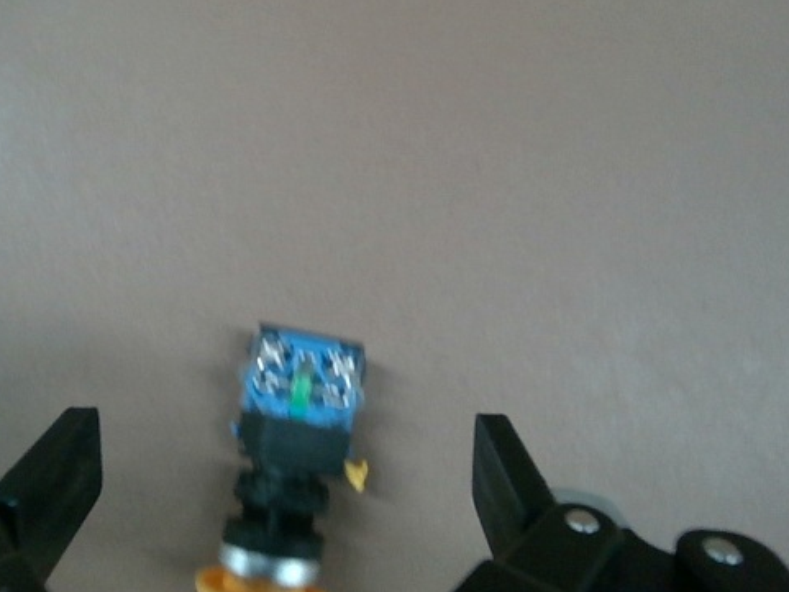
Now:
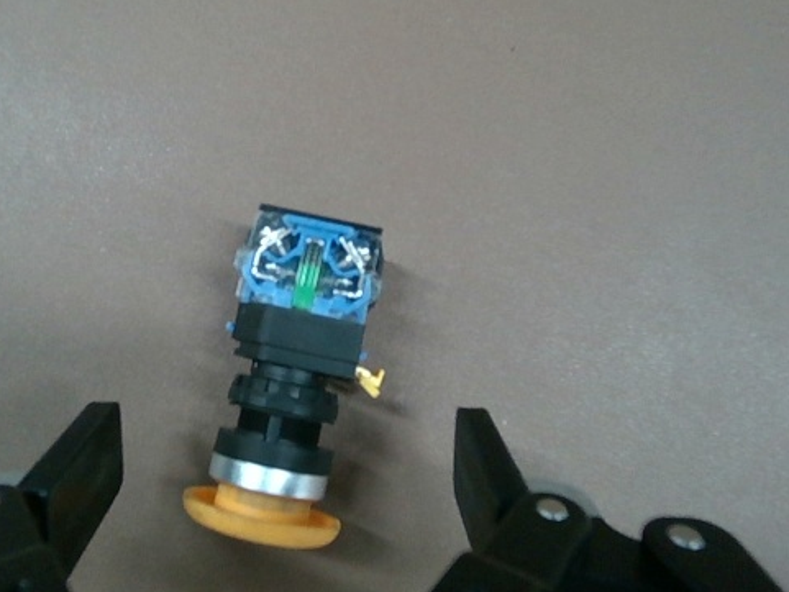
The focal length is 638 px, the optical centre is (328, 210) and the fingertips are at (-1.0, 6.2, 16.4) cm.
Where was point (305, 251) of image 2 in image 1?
[299, 365]
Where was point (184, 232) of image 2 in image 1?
[191, 337]
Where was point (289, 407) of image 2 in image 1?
[286, 503]
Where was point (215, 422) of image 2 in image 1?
[222, 516]
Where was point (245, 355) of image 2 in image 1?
[248, 458]
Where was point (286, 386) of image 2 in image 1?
[284, 485]
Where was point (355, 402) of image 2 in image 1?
[343, 494]
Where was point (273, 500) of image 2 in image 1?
[273, 584]
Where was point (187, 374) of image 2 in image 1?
[197, 471]
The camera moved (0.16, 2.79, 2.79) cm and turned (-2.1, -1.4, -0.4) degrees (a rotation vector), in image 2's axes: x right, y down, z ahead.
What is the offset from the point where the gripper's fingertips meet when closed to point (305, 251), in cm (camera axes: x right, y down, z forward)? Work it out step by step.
In image 1: (299, 365)
Lens distortion: small
Corrected for the turn = (299, 365) rotated by (2.1, 1.4, 0.4) degrees = (314, 340)
Shift in y = 340 - 251 = 89 px
Pixels from centre = 340 - 210 = 130 px
Depth = (focal length * move down - pixels from centre * move ahead) / shift = (638 * 2.79 - 130 * 2.79) / 89 = (1780.02 - 362.7) / 89 = 1417.32 / 89 = 15.9 cm
Right of the camera = (x - centre x) * depth / focal length = (305 - 328) * 15.9 / 638 = -0.6 cm
Down from the camera = (y - centre y) * depth / focal length = (251 - 210) * 15.9 / 638 = 1.0 cm
From the fingertips = (right, down, depth) - fingertips = (-0.6, 1.0, 15.9) - (-1.0, 6.2, 16.4) = (0.4, -5.2, -0.5) cm
Is that point where the fingertips would close? no
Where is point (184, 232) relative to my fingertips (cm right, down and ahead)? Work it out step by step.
In image 1: (191, 337)
Lens distortion: small
Corrected for the turn = (191, 337) rotated by (2.1, 1.4, 0.4) degrees = (207, 311)
Shift in y = 311 - 232 = 79 px
Pixels from centre = 311 - 210 = 101 px
Depth = (focal length * move down - pixels from centre * move ahead) / shift = (638 * 2.79 - 101 * 2.79) / 79 = (1780.02 - 281.79) / 79 = 1498.23 / 79 = 19.0 cm
Right of the camera = (x - centre x) * depth / focal length = (184 - 328) * 19.0 / 638 = -4.3 cm
Down from the camera = (y - centre y) * depth / focal length = (232 - 210) * 19.0 / 638 = 0.7 cm
From the fingertips = (right, down, depth) - fingertips = (-4.3, 0.7, 19.0) - (-1.0, 6.2, 16.4) = (-3.3, -5.5, 2.6) cm
Is that point where the fingertips would close? no
